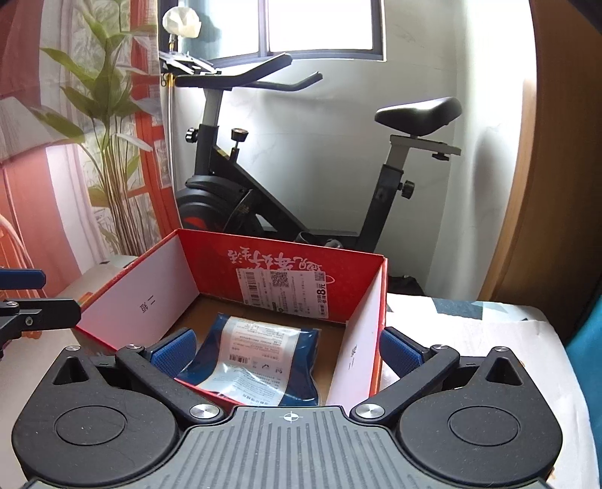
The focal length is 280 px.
Q1. Taking 200 mm as the threshold, is the point at (110, 85) beyond it from the camera? Return a boolean.
A1. true

Q2. hey which is further back, the point at (242, 237) or the point at (320, 85)
A2. the point at (320, 85)

Q3. Looking at this photo, would you say the point at (372, 93) is nearer to the camera than the point at (75, 415)? Return a boolean.
A3. false

Q4. Verify: the point at (455, 156) has smaller depth from the camera than the point at (207, 256). Return a boolean.
A4. false

Q5. How much distance lies between the point at (242, 237) and the point at (110, 85), point to point?
A5. 547 mm

